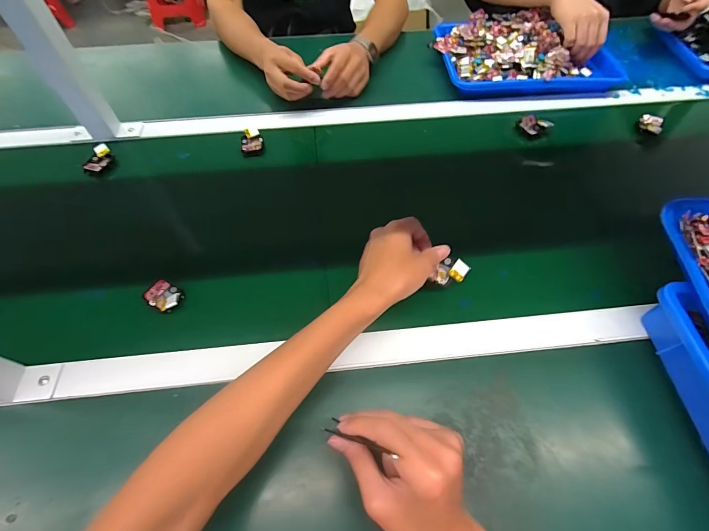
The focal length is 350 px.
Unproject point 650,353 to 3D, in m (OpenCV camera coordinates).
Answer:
(0.337, 0.101, 0.401)

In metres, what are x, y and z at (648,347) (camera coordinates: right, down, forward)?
(0.337, 0.095, 0.405)

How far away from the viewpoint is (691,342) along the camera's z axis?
352mm

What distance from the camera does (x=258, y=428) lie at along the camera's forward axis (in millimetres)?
269

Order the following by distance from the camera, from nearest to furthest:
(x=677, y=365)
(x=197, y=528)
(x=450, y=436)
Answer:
(x=197, y=528), (x=450, y=436), (x=677, y=365)

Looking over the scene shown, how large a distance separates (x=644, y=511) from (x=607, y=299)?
22.4 cm

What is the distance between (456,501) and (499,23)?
848 mm

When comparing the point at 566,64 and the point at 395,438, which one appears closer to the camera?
the point at 395,438

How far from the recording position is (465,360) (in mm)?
391

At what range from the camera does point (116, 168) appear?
575 millimetres

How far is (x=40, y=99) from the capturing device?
959mm

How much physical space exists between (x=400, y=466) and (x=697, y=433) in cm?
32.8

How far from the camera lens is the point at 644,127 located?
24.02 inches

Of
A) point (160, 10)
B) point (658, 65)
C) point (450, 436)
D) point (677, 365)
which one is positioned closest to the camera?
point (450, 436)

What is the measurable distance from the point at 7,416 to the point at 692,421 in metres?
0.76

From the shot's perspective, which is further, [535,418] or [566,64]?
[566,64]

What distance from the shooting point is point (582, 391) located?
379 mm

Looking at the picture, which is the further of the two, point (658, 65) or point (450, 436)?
point (658, 65)

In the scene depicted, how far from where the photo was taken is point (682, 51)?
727mm

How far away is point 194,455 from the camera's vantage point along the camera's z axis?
0.24 meters

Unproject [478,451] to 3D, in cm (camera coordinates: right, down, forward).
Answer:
(12.4, 18.6, 34.9)

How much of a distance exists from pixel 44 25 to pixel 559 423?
801mm

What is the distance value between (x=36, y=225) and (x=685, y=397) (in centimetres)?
106.4
